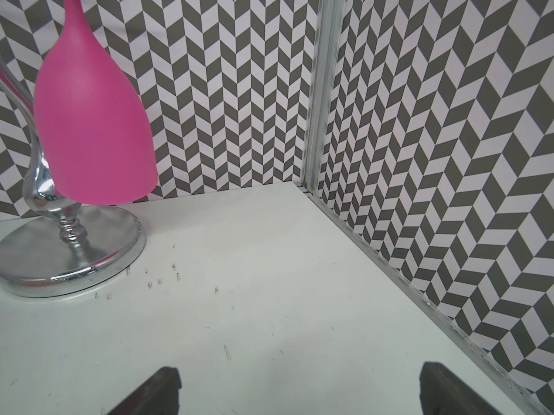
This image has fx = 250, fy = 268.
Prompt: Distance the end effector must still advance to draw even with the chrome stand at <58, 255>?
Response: Approximately 17.9 centimeters

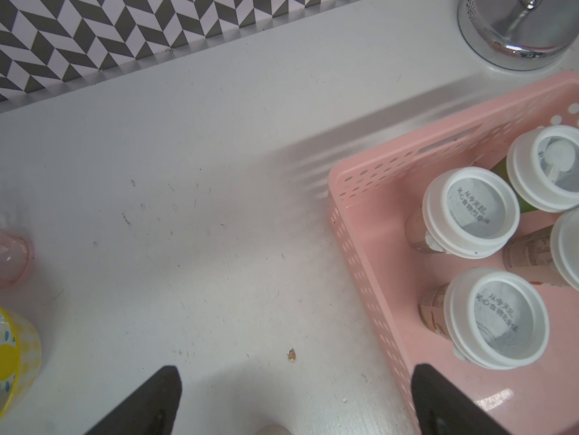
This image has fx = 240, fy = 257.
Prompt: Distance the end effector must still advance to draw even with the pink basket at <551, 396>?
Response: Approximately 8.0 centimeters

